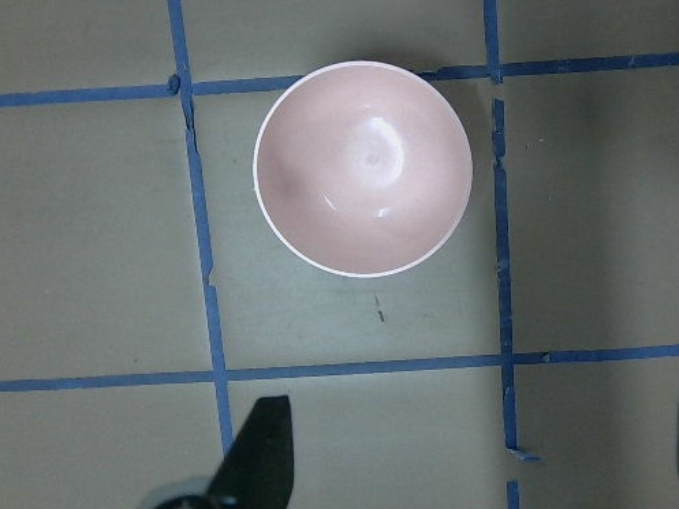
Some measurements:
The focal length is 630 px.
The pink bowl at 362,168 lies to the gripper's left.
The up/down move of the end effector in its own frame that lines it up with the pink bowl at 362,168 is 1.3 inches up.
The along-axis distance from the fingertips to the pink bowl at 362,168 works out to 13.2 inches.
